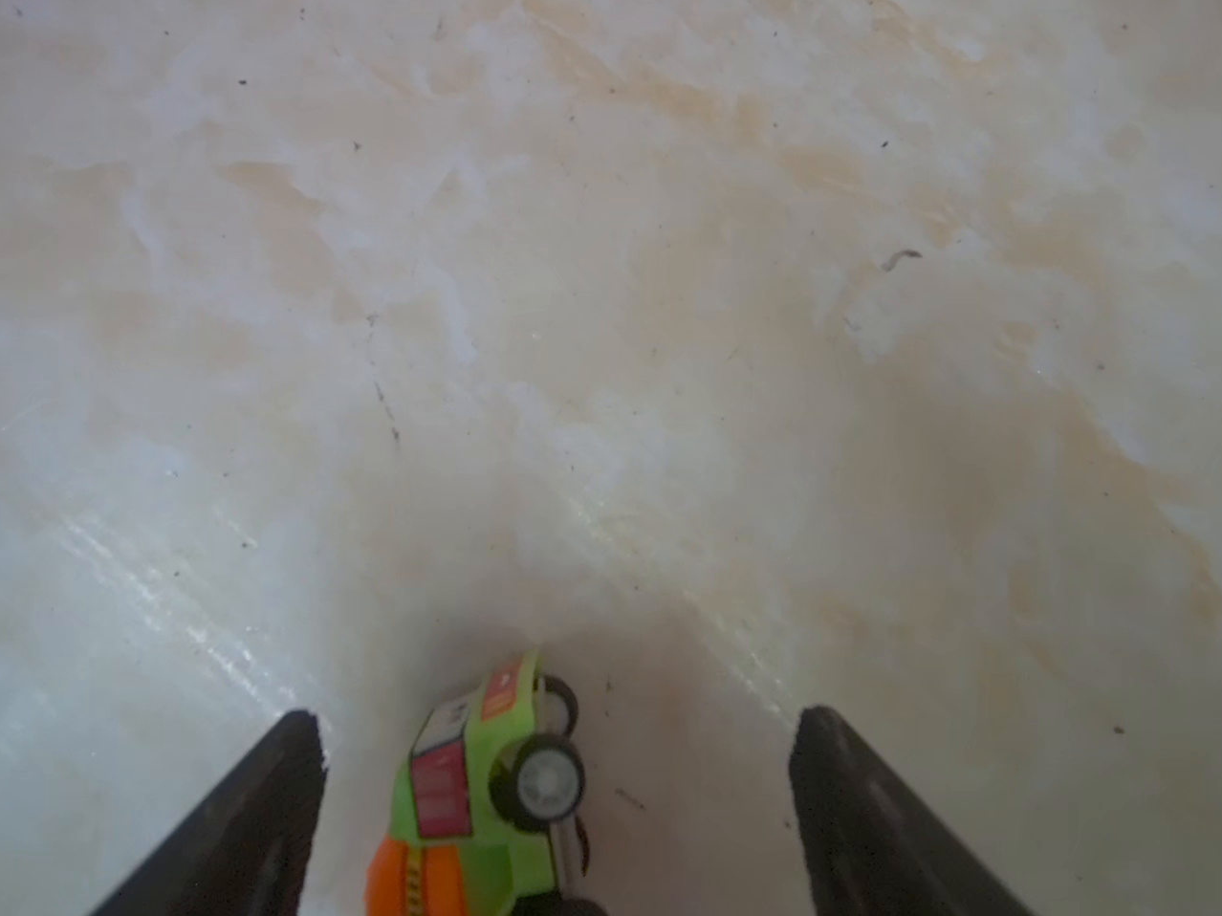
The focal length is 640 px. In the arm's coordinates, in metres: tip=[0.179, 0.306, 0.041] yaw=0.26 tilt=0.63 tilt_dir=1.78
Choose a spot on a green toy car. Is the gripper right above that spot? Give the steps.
Green toy car: at (474, 904)
Where the gripper would land: (548, 736)
Error right in the picture ~ -0.011 m
Error up in the picture ~ -0.022 m
Picture right, in the arm's axes = (cos(yaw), sin(yaw)) = (cos(0.26), sin(0.26)) = (0.966, 0.257)
Picture up, in the arm's axes = (-sin(yaw), cos(yaw)) = (-0.257, 0.966)
Move = error right * picture right + error up * picture up = -0.011 * (0.966, 0.257) + (-0.022) * (-0.257, 0.966) = (-0.005, -0.024) m
Target = tip + move = (0.179, 0.306) + (-0.005, -0.024) = (0.174, 0.282) m
Distance to move = sqrt((-0.005)**2 + (-0.024)**2) = 0.025 m
Lined up (within 0.02 m)? 0.025 >= 0.02, so no
